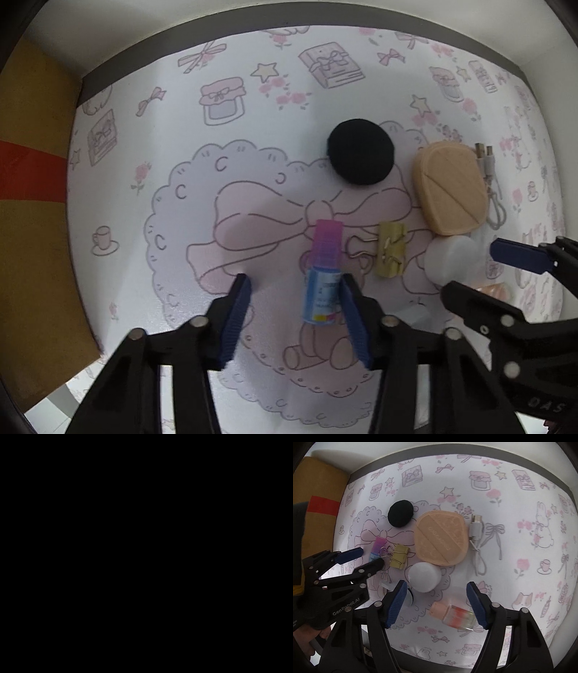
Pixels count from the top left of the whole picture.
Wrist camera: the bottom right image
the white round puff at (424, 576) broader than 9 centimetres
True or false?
false
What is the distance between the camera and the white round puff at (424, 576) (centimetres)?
Roughly 11.7 centimetres.
